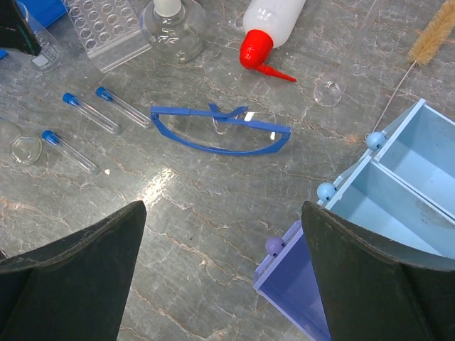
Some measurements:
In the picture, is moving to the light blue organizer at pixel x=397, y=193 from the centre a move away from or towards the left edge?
Away from

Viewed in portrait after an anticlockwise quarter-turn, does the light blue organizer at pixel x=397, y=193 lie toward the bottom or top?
Top

